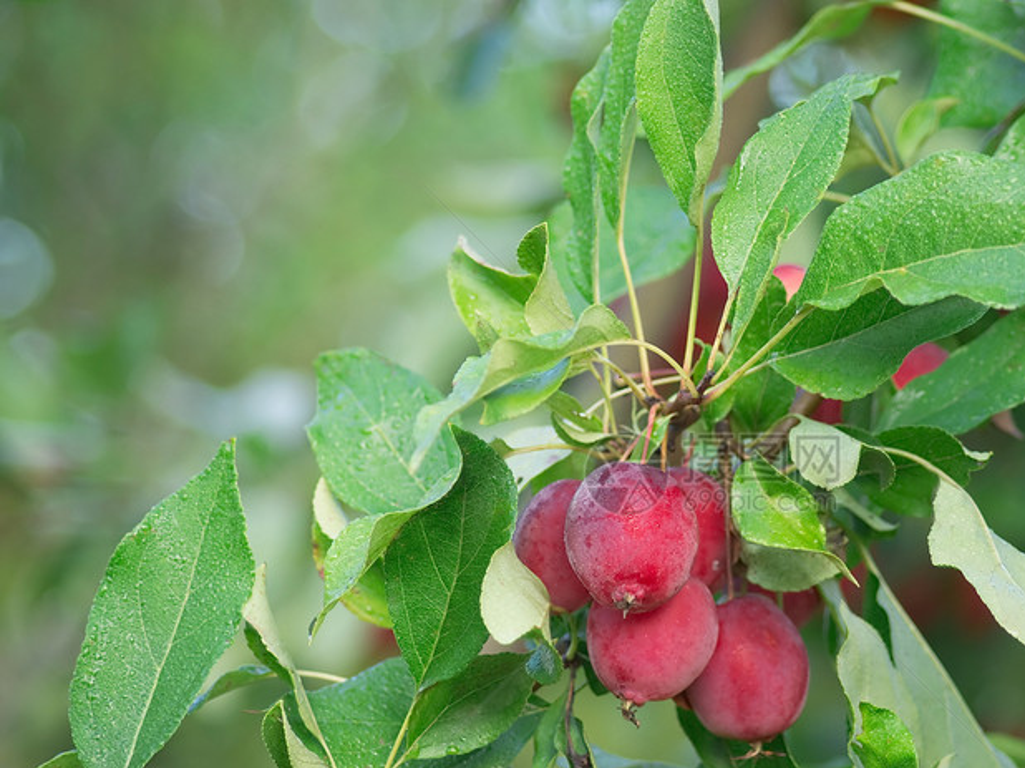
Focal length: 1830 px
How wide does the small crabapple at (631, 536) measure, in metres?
0.027 meters.
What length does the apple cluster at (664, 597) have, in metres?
0.073 meters.
